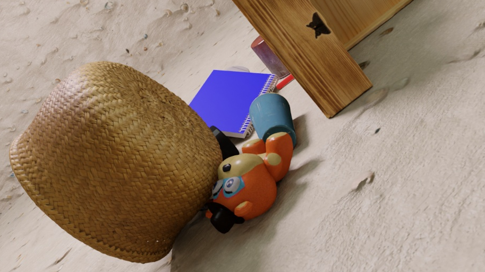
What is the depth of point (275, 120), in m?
0.816
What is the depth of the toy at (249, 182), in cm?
72.3
